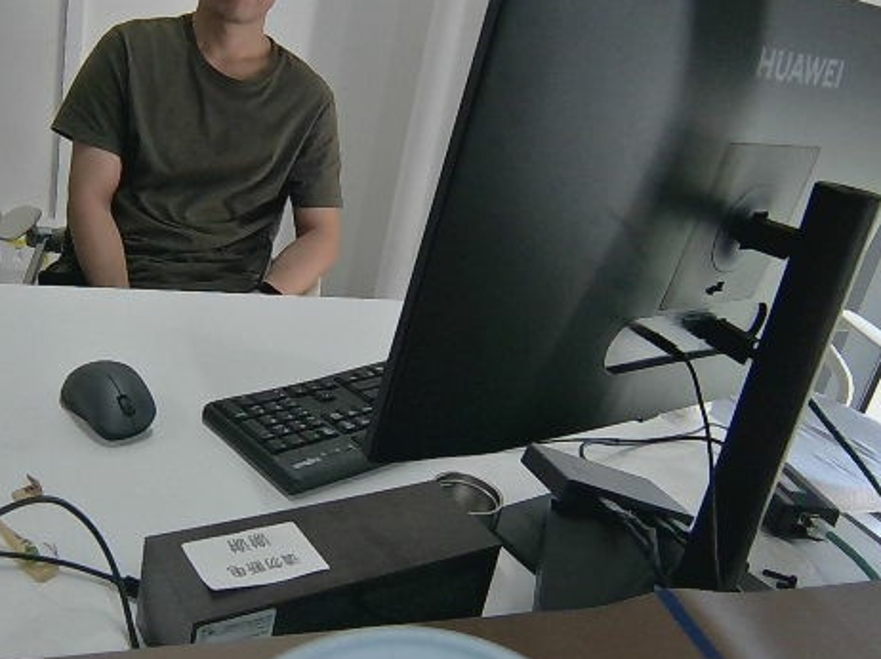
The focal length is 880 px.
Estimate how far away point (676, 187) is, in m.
0.549
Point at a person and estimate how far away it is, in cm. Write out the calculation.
Pixel: (210, 145)
Opposite edges: (81, 69), (323, 78)
Size in pixels = √((323 - 81)² + (78 - 69)²) = 242 px
Physical size ≈ 42.5 cm
Depth = focal length · physical size / size in pixels = 880 · 42.5 / 242 = 154.5 cm
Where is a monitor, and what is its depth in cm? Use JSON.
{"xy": [626, 221], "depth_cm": 53.9}
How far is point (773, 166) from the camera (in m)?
0.595
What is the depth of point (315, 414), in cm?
82.8
